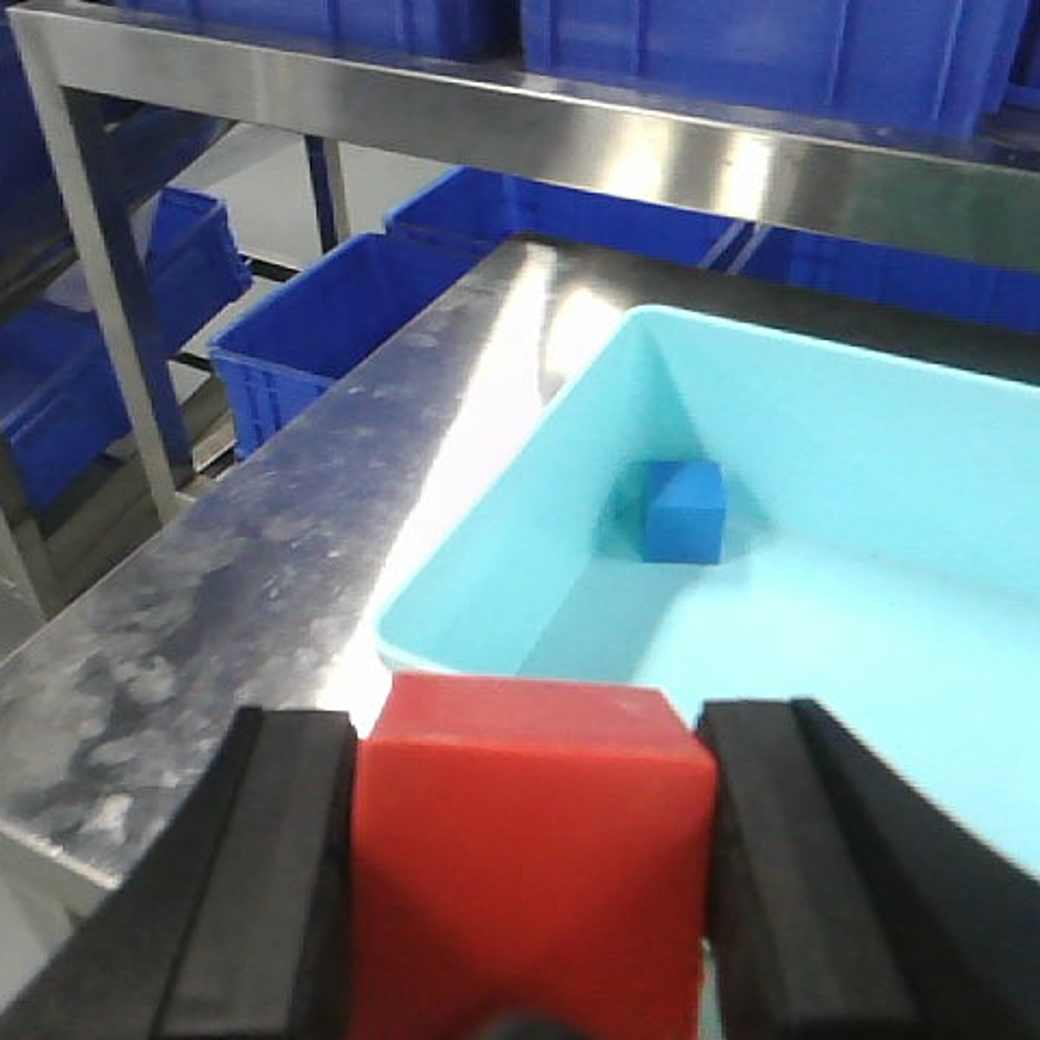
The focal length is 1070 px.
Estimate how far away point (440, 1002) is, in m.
0.10
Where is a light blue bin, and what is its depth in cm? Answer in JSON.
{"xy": [971, 557], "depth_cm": 47.1}
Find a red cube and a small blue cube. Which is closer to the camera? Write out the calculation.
Red cube: pixel (534, 813), depth ≈ 9.7 cm
Small blue cube: pixel (687, 503), depth ≈ 47.0 cm
Comparison: 9.7 < 47.0
Answer: red cube
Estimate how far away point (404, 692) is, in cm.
11.0
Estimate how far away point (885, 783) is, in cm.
9.2
